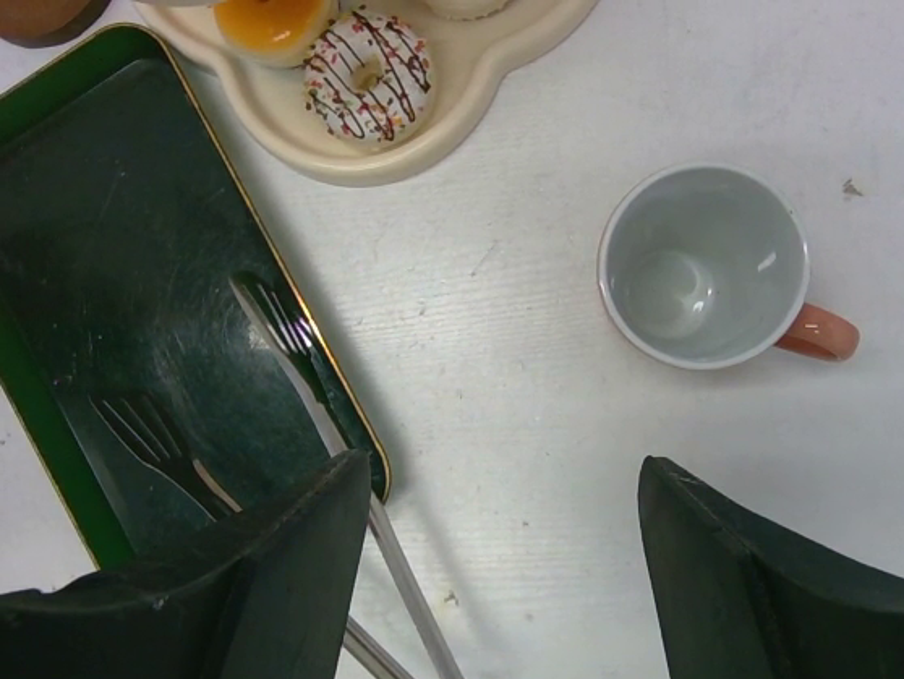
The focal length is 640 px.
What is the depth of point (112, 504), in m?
0.378
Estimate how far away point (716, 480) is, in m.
0.347
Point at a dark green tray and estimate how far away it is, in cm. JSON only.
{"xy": [132, 226], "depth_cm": 37.4}
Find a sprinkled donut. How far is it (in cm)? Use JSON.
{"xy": [368, 81], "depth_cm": 33.1}
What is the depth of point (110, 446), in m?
0.378
